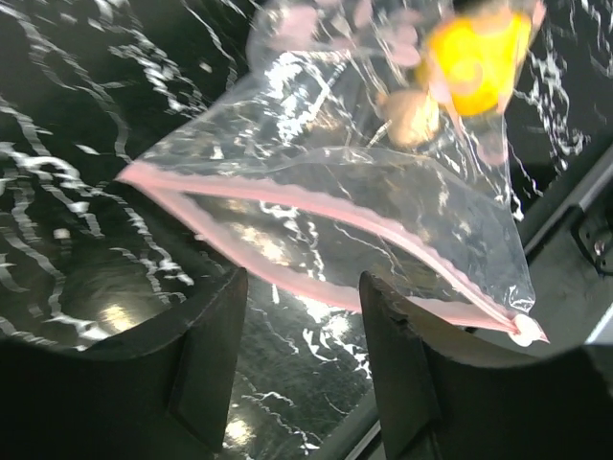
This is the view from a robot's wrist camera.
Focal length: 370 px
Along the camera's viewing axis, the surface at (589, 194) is four hundred fourteen millimetres out.
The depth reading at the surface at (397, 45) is three hundred twelve millimetres.
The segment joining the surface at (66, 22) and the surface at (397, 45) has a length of two hundred forty-six millimetres.
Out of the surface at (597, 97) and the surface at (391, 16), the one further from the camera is the surface at (597, 97).
